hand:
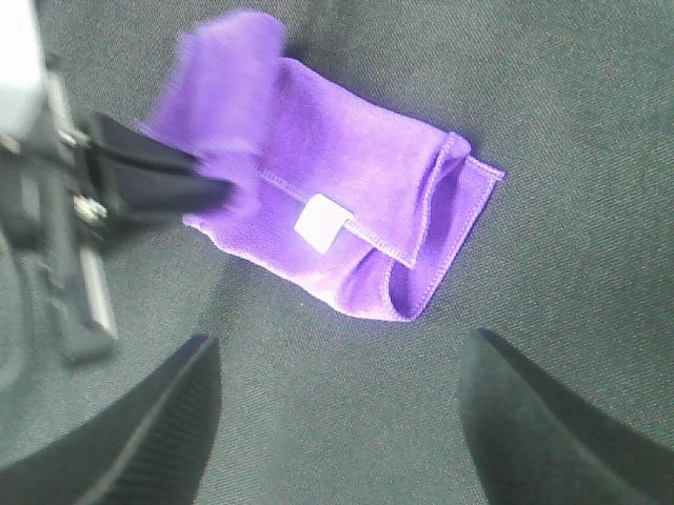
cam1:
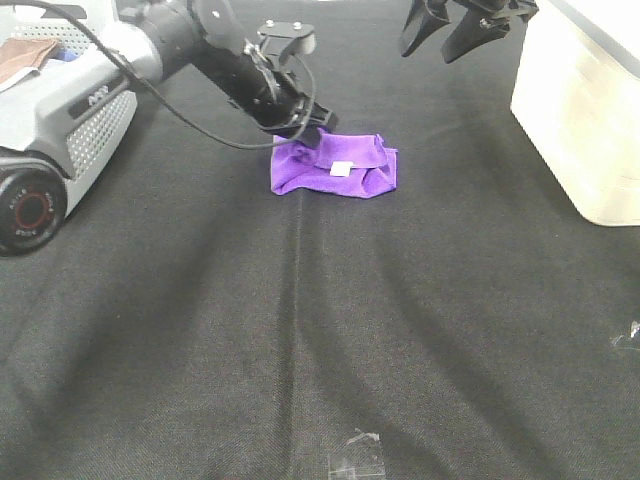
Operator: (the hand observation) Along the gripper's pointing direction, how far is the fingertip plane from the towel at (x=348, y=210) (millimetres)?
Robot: 179 mm
